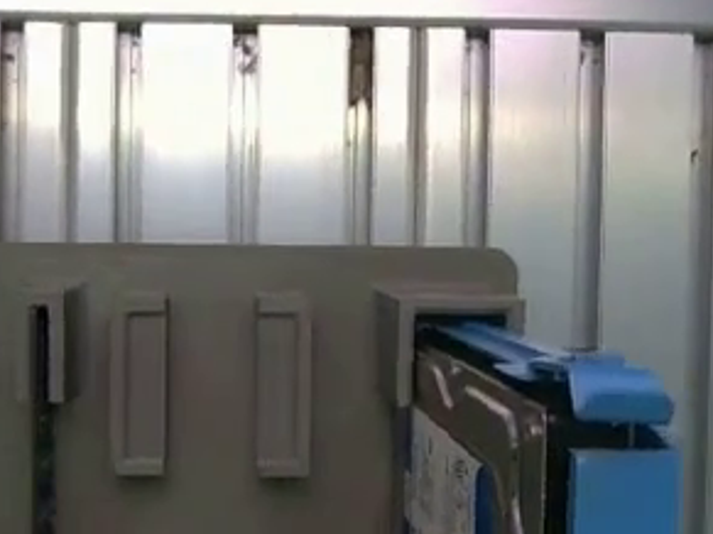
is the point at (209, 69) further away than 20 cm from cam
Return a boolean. True
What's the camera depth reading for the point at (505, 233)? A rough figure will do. 35 cm.
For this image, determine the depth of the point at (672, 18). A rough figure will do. 35 cm.
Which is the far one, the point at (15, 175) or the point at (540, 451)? The point at (15, 175).
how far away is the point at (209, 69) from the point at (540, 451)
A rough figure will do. 19 cm.
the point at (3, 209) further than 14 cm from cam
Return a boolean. True
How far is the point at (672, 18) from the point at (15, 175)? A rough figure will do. 23 cm.
